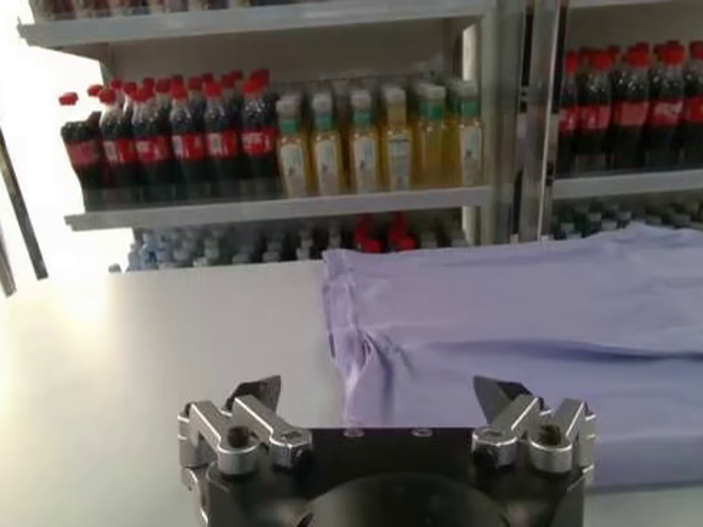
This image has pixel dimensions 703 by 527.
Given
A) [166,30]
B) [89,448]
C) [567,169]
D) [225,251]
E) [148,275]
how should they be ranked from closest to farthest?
[89,448]
[148,275]
[166,30]
[567,169]
[225,251]

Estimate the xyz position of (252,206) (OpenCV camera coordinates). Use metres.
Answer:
(-0.201, -0.115, 0.965)

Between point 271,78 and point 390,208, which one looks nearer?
point 390,208

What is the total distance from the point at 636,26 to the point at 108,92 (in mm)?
1271

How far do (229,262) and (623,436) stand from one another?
0.964m

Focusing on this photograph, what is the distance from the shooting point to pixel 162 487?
222 mm

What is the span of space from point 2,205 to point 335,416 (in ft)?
6.165

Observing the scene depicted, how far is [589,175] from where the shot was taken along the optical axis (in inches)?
38.24

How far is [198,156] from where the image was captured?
955 mm

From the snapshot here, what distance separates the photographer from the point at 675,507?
197mm

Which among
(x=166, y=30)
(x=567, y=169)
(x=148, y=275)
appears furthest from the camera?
(x=567, y=169)

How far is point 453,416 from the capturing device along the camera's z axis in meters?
0.271

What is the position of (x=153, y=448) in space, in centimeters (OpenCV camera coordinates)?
(-10.4, 9.8, 24.6)

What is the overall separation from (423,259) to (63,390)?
0.990 feet

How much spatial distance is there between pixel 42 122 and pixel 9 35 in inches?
10.24

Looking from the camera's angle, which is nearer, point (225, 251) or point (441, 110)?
point (441, 110)

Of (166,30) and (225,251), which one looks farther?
(225,251)

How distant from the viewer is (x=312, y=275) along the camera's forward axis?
0.435m

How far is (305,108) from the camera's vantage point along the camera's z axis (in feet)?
3.244

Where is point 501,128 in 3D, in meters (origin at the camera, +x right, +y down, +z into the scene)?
(0.294, -0.264, 0.928)

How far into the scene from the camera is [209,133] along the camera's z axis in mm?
938

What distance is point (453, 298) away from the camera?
0.378 metres

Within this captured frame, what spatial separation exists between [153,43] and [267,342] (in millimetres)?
1147
